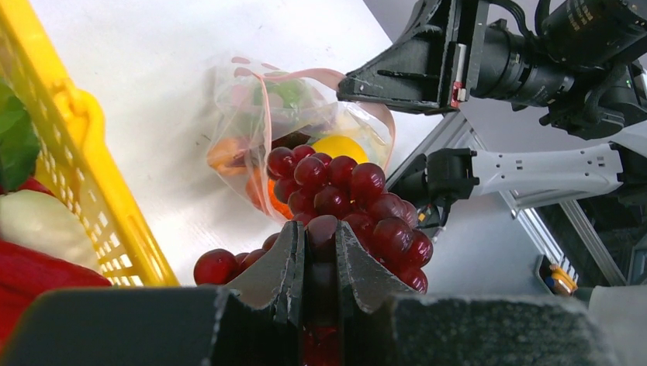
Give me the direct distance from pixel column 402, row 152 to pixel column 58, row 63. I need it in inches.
Roughly 22.2 in.
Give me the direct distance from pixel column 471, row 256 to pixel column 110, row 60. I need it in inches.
Roughly 27.9 in.
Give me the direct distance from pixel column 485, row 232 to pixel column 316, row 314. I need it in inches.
Roughly 28.5 in.
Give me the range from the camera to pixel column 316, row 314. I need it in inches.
Roughly 4.4 in.
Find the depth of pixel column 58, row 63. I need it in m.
Roughly 0.195 m.
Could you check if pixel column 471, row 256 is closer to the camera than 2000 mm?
Yes.
